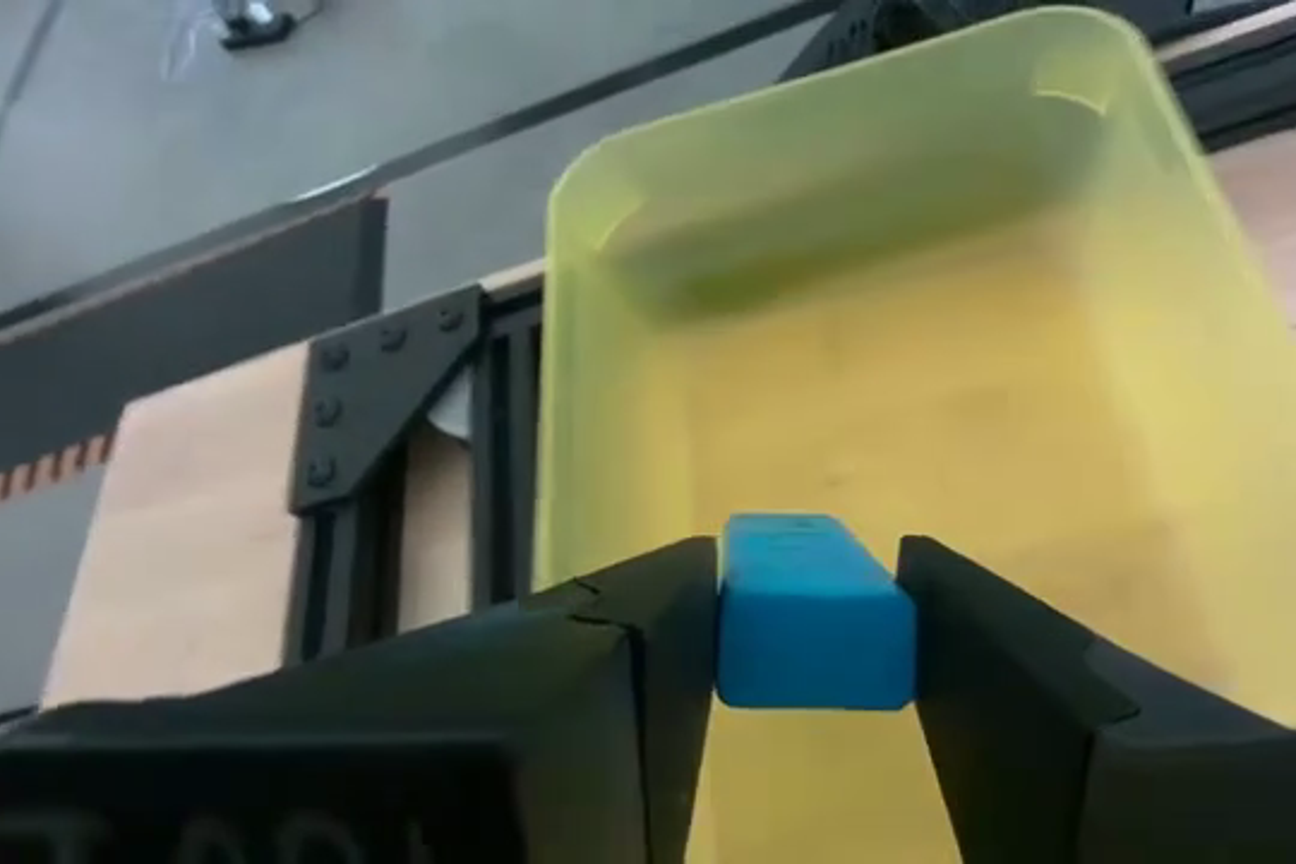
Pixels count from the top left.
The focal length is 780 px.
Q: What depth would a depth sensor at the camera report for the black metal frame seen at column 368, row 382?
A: 23.9 centimetres.
